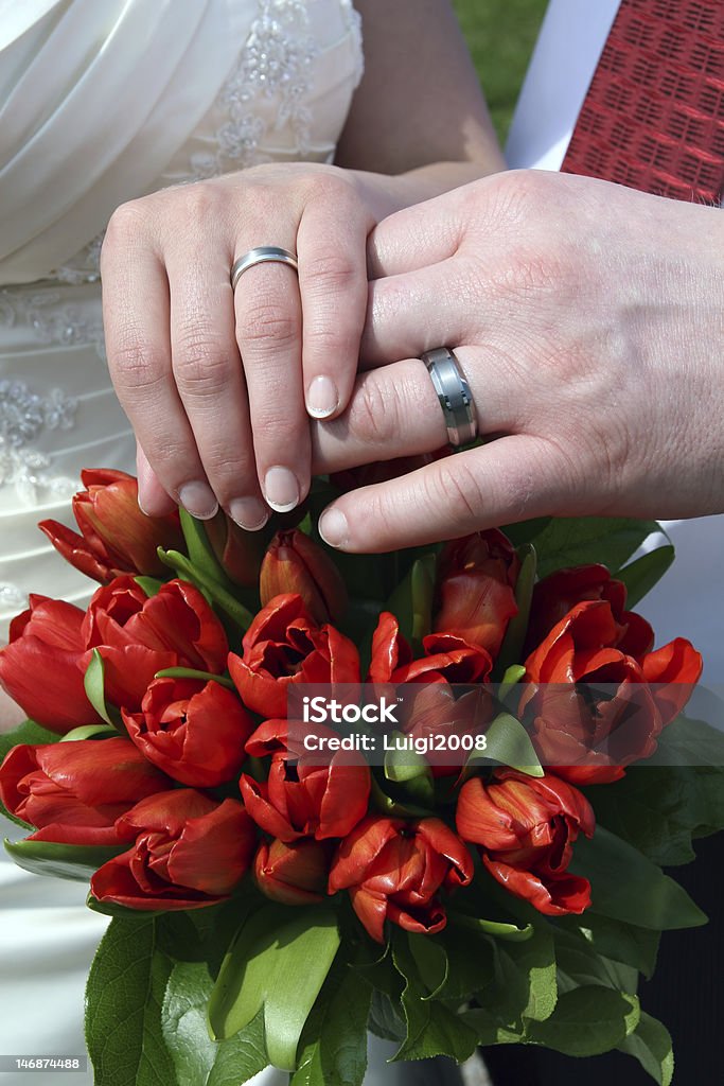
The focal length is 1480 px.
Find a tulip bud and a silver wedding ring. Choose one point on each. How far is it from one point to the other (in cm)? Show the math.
Tulip bud: pixel (113, 530), depth ≈ 35.3 cm
Silver wedding ring: pixel (453, 396), depth ≈ 33.9 cm
Offset across the image ≈ 8.6 cm
Depth offset = 35.3 - 33.9 = 1.4 cm
Total distance = sqrt(offset across the image^2 + depth offset^2) = sqrt(8.6^2 + 1.4^2) = 8.7 cm
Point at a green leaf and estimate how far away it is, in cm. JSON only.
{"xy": [276, 976], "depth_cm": 31.5}
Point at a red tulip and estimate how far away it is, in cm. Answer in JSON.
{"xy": [594, 715], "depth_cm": 31.5}
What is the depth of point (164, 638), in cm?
32.8
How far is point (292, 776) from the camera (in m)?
0.312
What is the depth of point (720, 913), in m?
0.439
